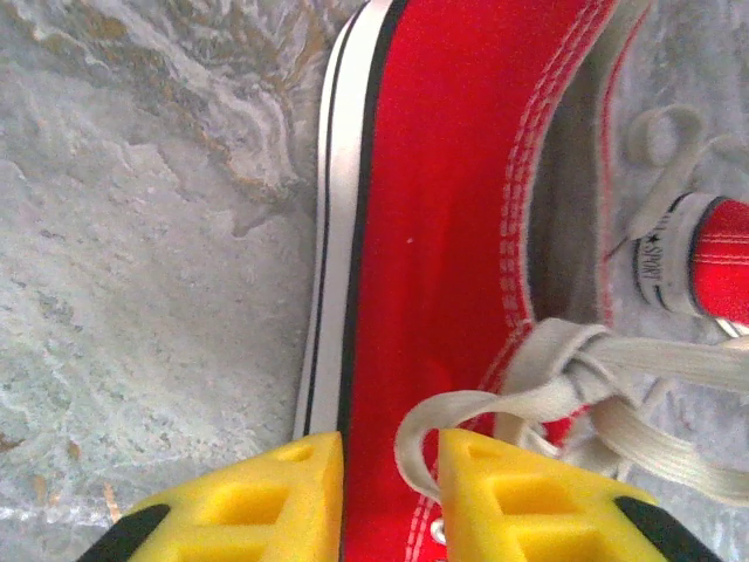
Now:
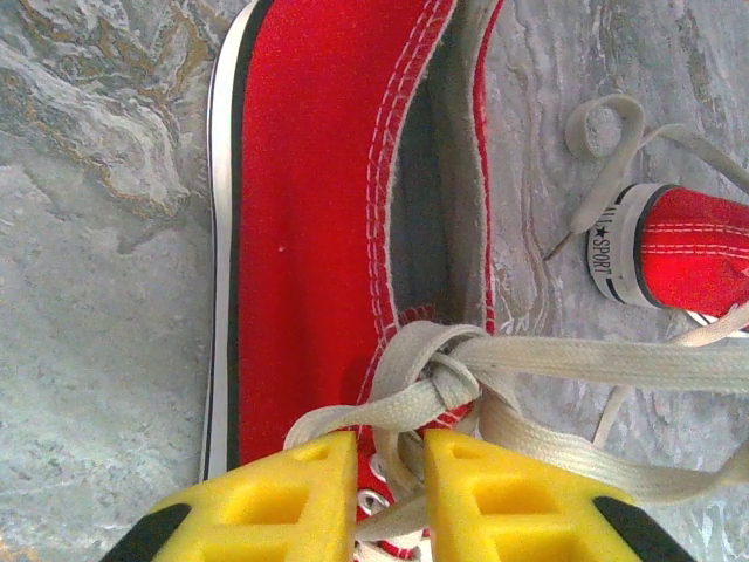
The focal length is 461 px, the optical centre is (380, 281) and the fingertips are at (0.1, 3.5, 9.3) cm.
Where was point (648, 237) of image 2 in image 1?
[703, 246]
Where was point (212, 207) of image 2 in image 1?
[321, 195]
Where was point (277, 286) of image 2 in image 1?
[399, 277]
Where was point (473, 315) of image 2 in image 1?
[588, 318]
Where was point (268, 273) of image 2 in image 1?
[392, 264]
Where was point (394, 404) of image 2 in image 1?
[538, 396]
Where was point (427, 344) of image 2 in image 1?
[568, 341]
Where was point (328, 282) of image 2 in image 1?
[460, 278]
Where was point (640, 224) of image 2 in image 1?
[696, 233]
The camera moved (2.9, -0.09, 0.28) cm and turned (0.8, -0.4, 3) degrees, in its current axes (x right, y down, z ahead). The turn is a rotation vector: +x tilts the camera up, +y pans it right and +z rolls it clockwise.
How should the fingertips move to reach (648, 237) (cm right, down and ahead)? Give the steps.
Same point in image 1: (703, 246)
Lens distortion: small
With the camera's turn undone = (703, 246) rotated by (-0.8, 0.4, -3) degrees = (705, 235)
Parallax in x = 705 - 648 = 57 px
Pixels from centre = 705 - 380 = 325 px
Depth = (focal length * move right - pixels from centre * move ahead) / parallax = (461 * 2.9 - 325 * 0.28) / 57 = (1336.9 - 91) / 57 = 1245.9 / 57 = 21.9 cm
Right of the camera ≈ 12.9 cm
Down from the camera ≈ -2.1 cm
Offset = (right, down, depth) - fingertips = (12.9, -2.1, 21.9) - (0.1, 3.5, 9.3) = (12.8, -5.6, 12.6) cm
Between the fingers? no
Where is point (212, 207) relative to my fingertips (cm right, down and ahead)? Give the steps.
Same point in image 1: (321, 195)
Lens distortion: small
With the camera's turn undone = (321, 195) rotated by (-0.8, 0.4, -3) degrees = (320, 205)
Parallax in x = 320 - 212 = 108 px
Pixels from centre = 320 - 380 = -60 px
Depth = (focal length * move right - pixels from centre * move ahead) / parallax = (461 * 2.9 - (-60) * 0.28) / 108 = (1336.9 - (-16.8)) / 108 = 1353.7 / 108 = 12.5 cm
Right of the camera = (x - centre x) * depth / focal length = (212 - 380) * 12.5 / 461 = -4.6 cm
Down from the camera = (y - centre y) * depth / focal length = (207 - 281) * 12.5 / 461 = -2.0 cm
Offset = (right, down, depth) - fingertips = (-4.6, -2.0, 12.5) - (0.1, 3.5, 9.3) = (-4.7, -5.5, 3.2) cm
Between the fingers? no
